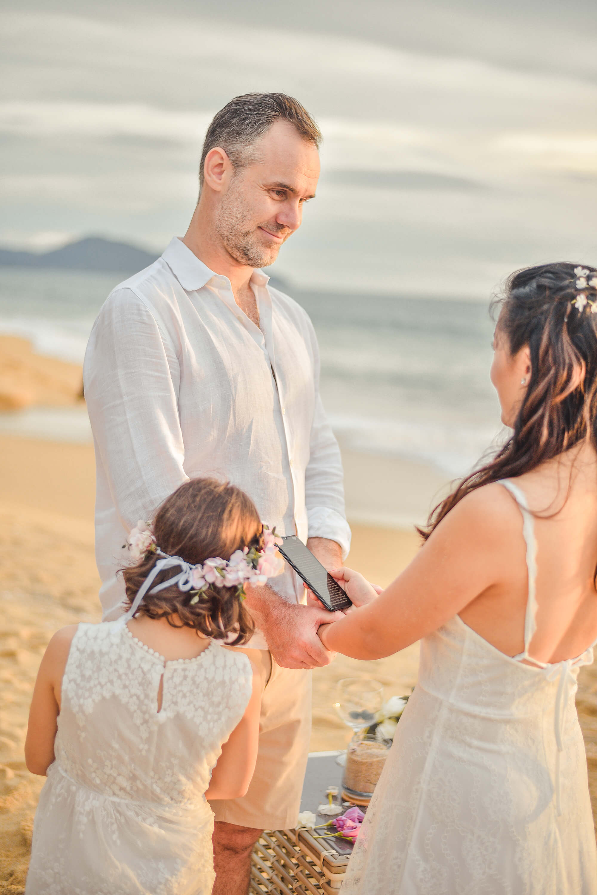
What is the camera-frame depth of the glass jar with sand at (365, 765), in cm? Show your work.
Opposite edges: (374, 740), (352, 803)
True size across the line of sight ~ 22.5 cm
Size in pixels = sqrt((374 - 352)**2 + (803 - 740)**2) = 67 px
Focal length ~ 780 px
Distance = focal length * true size / size in pixels = 780 * 22.5 / 67 = 261.9 cm
